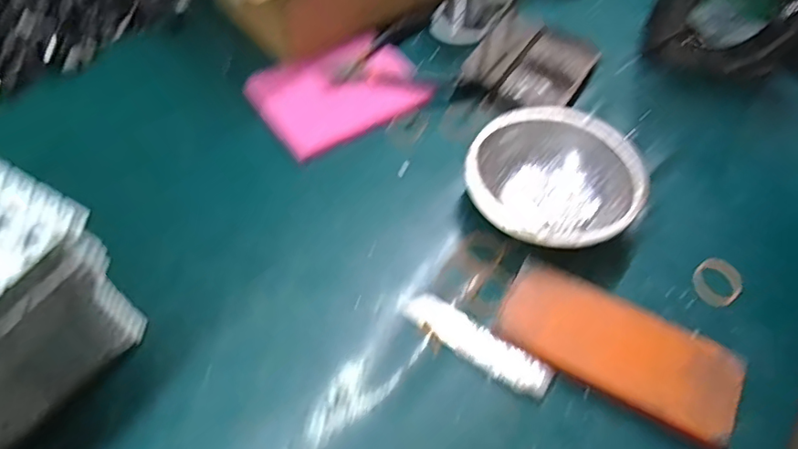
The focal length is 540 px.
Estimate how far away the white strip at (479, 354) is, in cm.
35.9
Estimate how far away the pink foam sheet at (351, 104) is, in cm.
50.2
